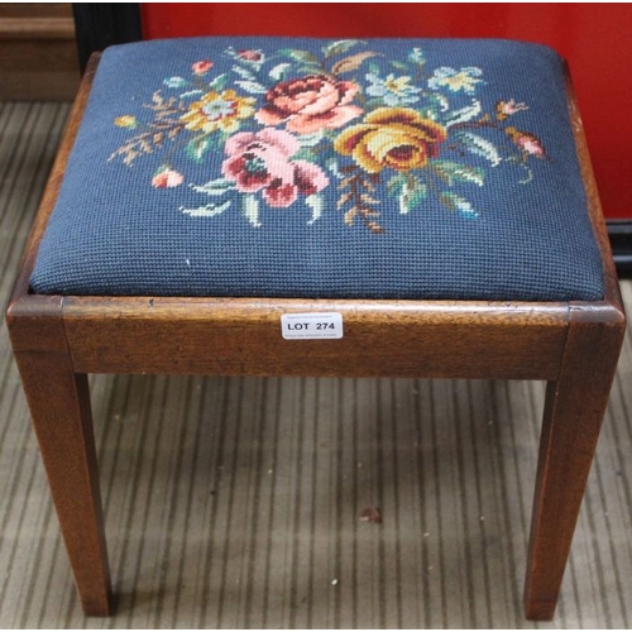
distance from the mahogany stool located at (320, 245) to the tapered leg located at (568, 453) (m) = 0.28
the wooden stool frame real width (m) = 0.48
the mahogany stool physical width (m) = 0.48
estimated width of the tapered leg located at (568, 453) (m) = 0.05
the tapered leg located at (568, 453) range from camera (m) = 1.46
